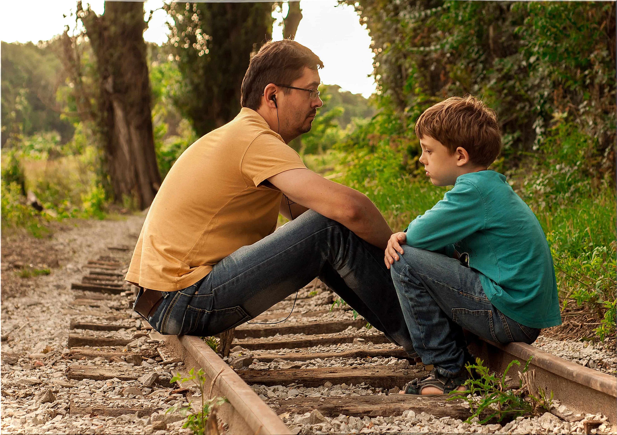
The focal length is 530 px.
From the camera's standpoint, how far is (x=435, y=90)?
8414mm

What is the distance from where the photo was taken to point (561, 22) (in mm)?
5422

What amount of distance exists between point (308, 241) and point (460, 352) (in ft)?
2.53

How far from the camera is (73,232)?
9359 mm

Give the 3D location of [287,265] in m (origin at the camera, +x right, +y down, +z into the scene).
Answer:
(-0.09, 0.21, 2.28)

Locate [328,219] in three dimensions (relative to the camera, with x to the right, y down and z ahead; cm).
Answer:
(8, 1, 225)

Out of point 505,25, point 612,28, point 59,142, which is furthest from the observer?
point 59,142

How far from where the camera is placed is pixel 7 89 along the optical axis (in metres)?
41.5

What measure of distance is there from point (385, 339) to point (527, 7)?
4.88 meters

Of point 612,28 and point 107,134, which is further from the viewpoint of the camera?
point 107,134

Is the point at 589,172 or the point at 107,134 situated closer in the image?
the point at 589,172

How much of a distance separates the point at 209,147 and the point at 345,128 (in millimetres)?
39618

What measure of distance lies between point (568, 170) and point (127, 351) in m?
4.58

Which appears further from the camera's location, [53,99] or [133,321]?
[53,99]

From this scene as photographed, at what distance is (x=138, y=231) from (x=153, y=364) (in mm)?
8161

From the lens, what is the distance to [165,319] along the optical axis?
243 centimetres

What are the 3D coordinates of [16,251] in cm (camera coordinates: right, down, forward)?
(-367, 43, 660)

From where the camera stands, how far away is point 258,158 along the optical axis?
2.23 meters

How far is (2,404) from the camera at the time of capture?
85.0 inches

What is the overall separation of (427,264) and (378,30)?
25.1 ft

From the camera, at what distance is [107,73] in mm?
13680

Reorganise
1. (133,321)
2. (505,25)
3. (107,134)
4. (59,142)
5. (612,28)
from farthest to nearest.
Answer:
(59,142), (107,134), (505,25), (612,28), (133,321)

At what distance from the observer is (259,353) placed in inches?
117
